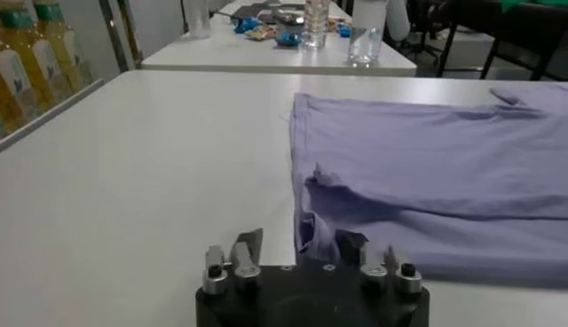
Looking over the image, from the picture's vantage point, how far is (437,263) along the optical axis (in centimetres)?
20.8

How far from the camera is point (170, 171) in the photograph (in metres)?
0.303

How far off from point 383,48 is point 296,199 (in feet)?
2.099

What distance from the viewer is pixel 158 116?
0.407 metres

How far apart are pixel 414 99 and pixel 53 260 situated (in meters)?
0.488

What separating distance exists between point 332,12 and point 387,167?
1170 millimetres

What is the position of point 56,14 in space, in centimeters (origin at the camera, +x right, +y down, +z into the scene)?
(-44.4, -29.8, 56.5)

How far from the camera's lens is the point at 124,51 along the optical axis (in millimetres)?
1820

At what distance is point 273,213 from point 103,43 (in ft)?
6.075

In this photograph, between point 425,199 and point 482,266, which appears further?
point 425,199

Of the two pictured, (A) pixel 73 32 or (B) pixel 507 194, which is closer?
(B) pixel 507 194

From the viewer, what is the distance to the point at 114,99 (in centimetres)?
45.1

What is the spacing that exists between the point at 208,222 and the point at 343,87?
14.24 inches

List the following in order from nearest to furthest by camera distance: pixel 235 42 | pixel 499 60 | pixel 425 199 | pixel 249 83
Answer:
pixel 425 199 → pixel 249 83 → pixel 235 42 → pixel 499 60

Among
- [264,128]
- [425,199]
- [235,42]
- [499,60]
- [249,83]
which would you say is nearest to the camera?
[425,199]

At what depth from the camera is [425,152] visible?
13.42 inches

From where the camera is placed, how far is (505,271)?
206 millimetres

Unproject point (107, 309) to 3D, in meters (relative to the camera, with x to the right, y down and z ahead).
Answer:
(-0.112, 0.089, 0.184)

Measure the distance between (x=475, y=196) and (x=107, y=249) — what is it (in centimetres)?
31.6

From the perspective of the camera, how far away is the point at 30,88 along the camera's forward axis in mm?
508

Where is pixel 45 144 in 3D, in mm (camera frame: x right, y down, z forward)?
(-279, -28, 339)

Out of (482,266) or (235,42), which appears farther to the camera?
(235,42)

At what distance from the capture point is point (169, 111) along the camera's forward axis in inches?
16.57
